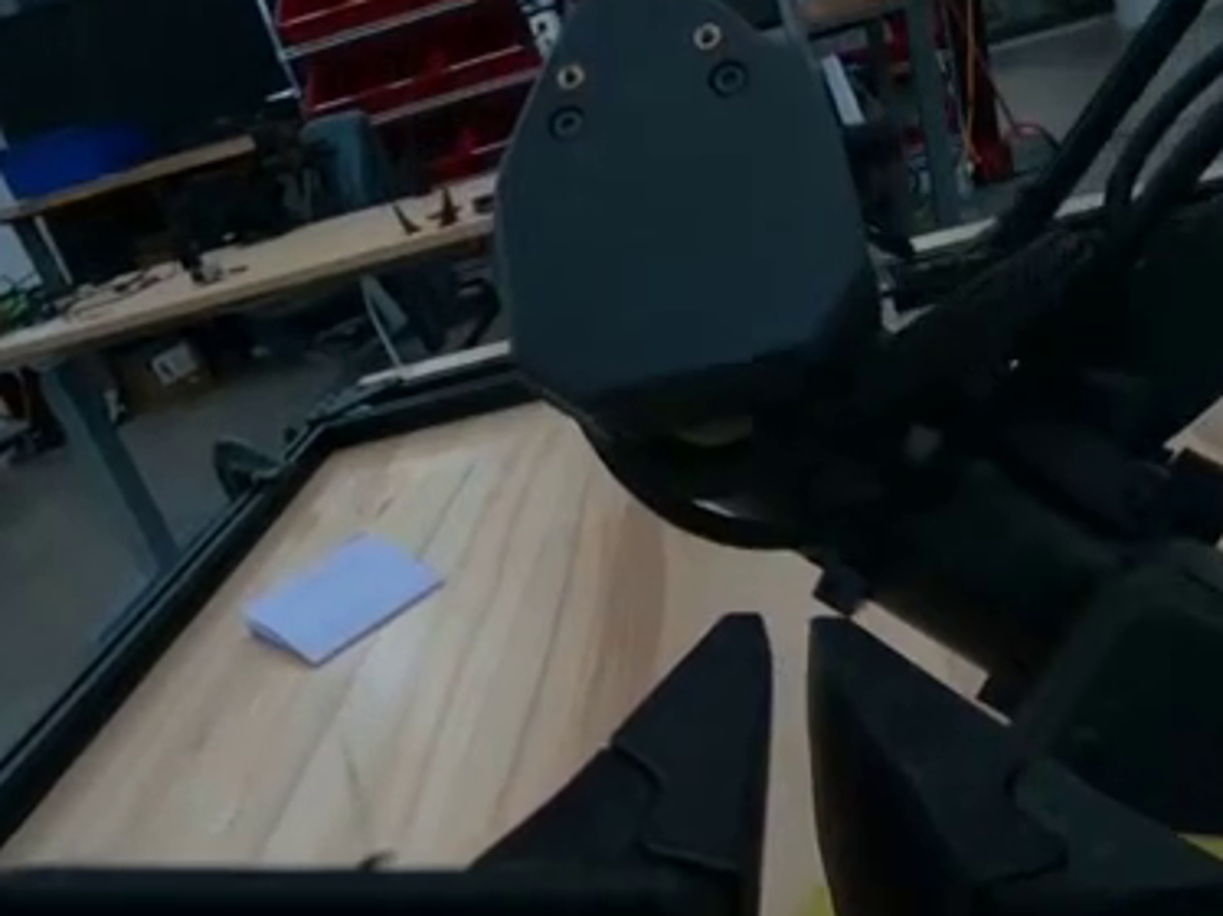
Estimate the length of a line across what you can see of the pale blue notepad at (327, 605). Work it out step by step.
Real size: about 8.3 cm
Endpoints: (273, 639), (410, 555)
Size in pixels = sqrt((410 - 273)^2 + (639 - 555)^2) = 161 px
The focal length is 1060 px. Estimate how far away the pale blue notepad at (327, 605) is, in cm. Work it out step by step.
Depth = focal length * real size / size in pixels = 1060 * 8.3 / 161 = 54.6 cm
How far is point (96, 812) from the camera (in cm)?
43.6
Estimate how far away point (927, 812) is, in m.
0.07
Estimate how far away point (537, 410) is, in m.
0.76
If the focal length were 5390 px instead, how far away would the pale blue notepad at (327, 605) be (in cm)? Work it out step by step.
Depth = focal length * real size / size in pixels = 5390 * 8.3 / 161 = 277.9 cm
